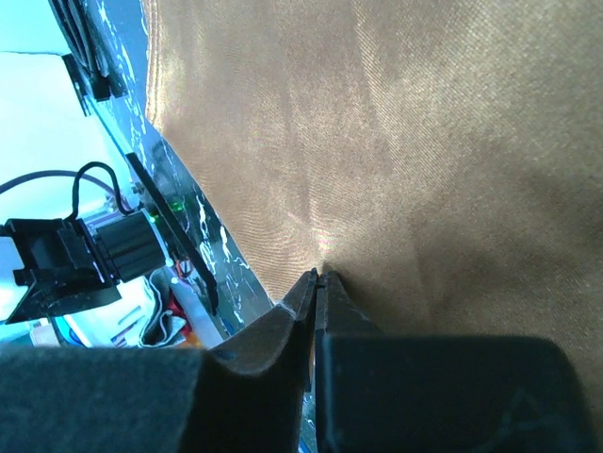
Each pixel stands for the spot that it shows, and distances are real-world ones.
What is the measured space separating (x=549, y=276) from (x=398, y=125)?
0.146 feet

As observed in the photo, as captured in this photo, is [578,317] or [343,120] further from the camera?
[343,120]

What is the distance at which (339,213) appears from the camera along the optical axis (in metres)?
0.125

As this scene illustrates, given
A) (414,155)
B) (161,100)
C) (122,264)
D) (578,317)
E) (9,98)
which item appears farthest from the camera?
(9,98)

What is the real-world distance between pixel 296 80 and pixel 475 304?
7.8 cm

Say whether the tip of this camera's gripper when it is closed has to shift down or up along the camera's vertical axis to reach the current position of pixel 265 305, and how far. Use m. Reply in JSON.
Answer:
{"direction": "down", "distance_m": 0.029}

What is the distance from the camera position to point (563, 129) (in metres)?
0.059

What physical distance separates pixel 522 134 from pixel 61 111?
653mm

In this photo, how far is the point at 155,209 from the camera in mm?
425

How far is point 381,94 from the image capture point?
0.092 metres

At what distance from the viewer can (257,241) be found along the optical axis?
180 millimetres

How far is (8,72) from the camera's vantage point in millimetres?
520

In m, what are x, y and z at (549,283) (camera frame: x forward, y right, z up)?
(0.073, 0.047, -0.011)

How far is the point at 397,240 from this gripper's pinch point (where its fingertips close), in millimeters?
49

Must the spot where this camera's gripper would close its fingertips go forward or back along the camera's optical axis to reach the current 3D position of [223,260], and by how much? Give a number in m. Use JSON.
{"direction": "forward", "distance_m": 0.146}

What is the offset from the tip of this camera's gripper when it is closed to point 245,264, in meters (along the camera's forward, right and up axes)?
(0.104, -0.039, -0.004)

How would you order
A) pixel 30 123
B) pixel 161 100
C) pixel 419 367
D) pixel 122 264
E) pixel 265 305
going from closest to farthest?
pixel 419 367, pixel 161 100, pixel 265 305, pixel 122 264, pixel 30 123

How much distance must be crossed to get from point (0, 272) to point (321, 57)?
335mm

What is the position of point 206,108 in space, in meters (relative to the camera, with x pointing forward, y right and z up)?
(0.183, -0.041, 0.052)

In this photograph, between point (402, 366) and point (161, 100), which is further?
point (161, 100)

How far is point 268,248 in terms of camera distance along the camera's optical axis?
0.176 metres

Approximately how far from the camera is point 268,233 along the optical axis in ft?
0.570

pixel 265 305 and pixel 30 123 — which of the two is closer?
pixel 265 305

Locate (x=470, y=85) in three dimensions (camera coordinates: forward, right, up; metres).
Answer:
(0.071, 0.030, 0.025)

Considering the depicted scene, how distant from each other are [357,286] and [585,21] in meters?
0.095

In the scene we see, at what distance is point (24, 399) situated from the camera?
3.2 cm
